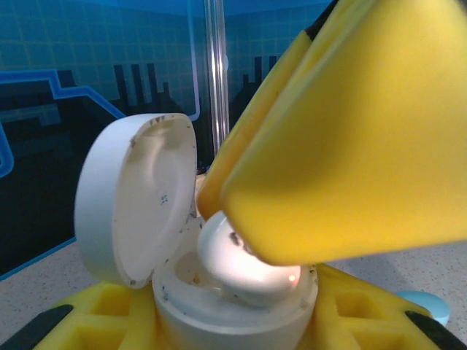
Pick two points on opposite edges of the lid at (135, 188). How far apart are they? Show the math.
Real span: about 3.7 cm
Edge pixels: (113, 283), (153, 114)
Apparent span = sqrt((153 - 113)^2 + (283 - 114)^2) = 174 px
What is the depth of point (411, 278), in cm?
39.2
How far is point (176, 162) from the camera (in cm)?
9.5
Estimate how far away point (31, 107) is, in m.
0.46
